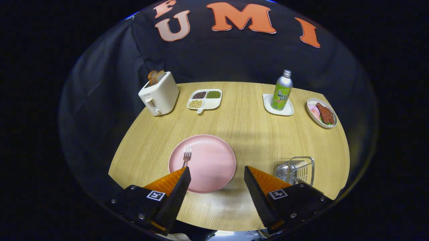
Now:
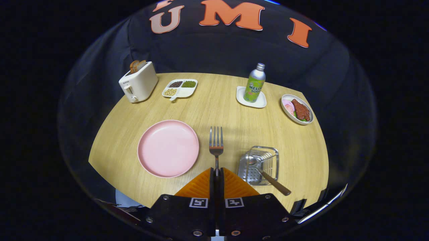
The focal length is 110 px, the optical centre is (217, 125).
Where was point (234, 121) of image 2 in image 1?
[266, 131]
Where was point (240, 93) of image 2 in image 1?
[267, 101]
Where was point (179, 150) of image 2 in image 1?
[215, 165]
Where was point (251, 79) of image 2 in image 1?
[279, 87]
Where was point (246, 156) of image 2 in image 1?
[282, 166]
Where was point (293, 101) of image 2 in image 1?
[317, 105]
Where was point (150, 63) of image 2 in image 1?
[169, 73]
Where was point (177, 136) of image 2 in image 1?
[211, 151]
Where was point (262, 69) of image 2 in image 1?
[288, 76]
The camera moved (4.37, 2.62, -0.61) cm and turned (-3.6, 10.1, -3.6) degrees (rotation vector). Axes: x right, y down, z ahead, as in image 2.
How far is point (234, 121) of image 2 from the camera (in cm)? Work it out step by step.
In image 1: (266, 131)
Lens distortion: too large to triangulate
Estimated depth ≈ 38.2 cm
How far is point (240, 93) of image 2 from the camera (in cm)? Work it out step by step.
In image 1: (267, 101)
Lens distortion: too large to triangulate
Estimated depth ≈ 46.6 cm
